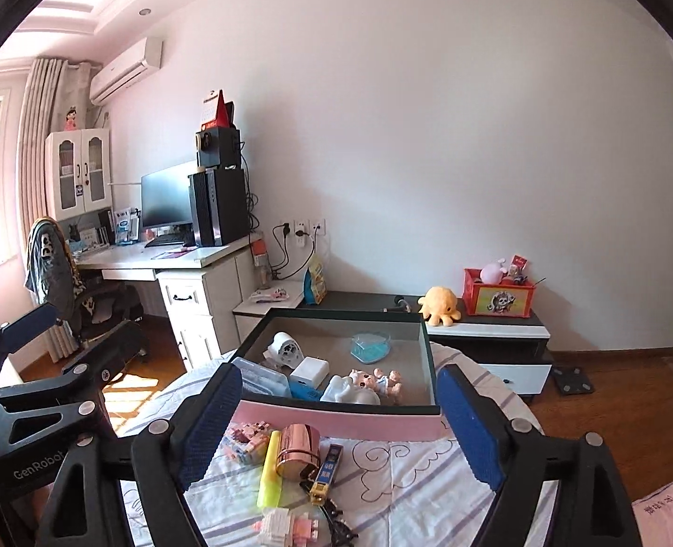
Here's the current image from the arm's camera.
- nearer the camera, the surface at x=406, y=316 or the surface at x=142, y=308: The surface at x=406, y=316
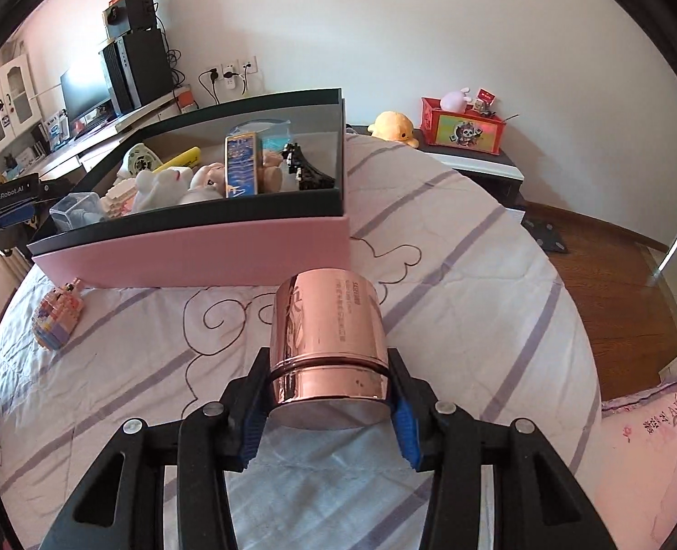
- nearer the camera, the surface at x=481, y=173 or the surface at x=231, y=274: The surface at x=231, y=274
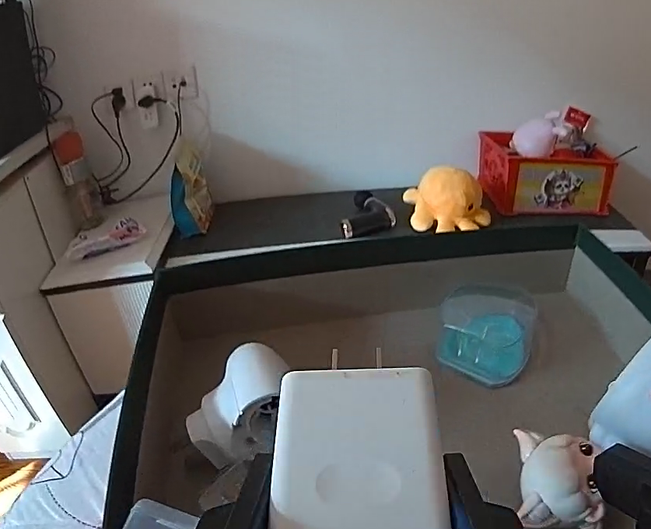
- nearer the camera, the surface at x=297, y=430 or the surface at x=500, y=194: The surface at x=297, y=430
